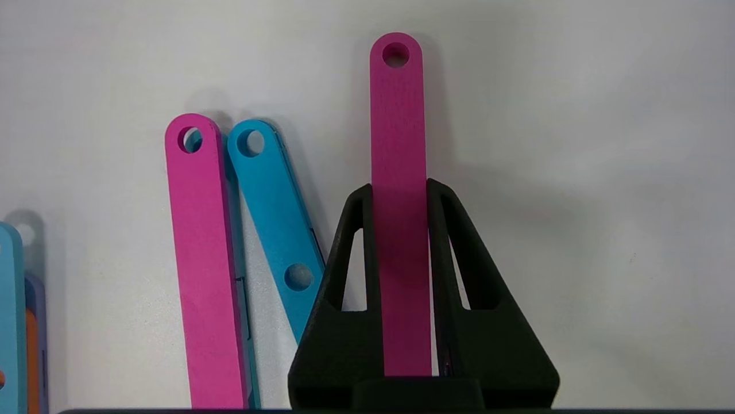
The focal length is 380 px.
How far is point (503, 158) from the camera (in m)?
0.131
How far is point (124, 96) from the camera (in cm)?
14.5
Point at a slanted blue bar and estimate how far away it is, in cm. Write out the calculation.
Location: (269, 196)
Opposite edges: (258, 236), (308, 219)
Size in pixels = √((308 − 258)² + (236 − 219)²) = 53 px
Real size ≈ 1.9 cm
Depth = focal length × real size / size in pixels = 380 × 1.9 / 53 = 13.6 cm
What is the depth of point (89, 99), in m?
0.146
